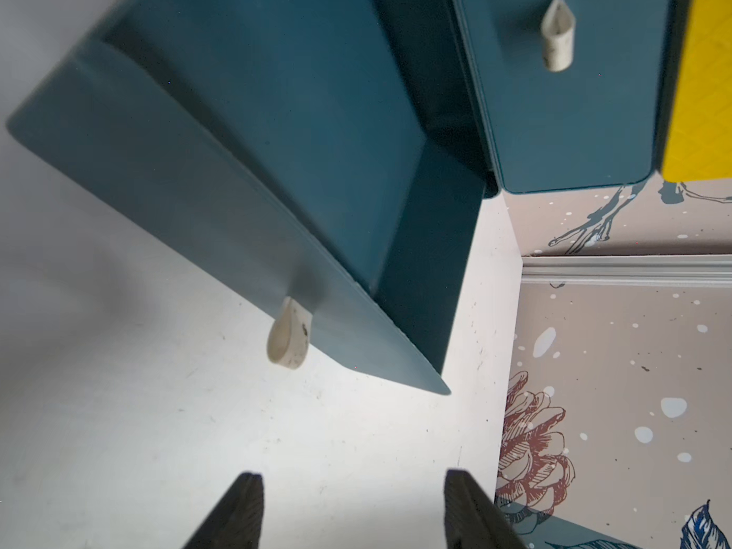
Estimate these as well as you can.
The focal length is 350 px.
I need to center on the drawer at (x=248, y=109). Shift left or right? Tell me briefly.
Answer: That's left.
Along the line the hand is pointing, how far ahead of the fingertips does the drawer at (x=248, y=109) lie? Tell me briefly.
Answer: 10.7 centimetres.
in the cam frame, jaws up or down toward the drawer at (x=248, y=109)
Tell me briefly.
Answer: Should be up.
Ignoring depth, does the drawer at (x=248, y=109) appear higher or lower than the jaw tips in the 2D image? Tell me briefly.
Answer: The drawer at (x=248, y=109) is higher in the 2D image.
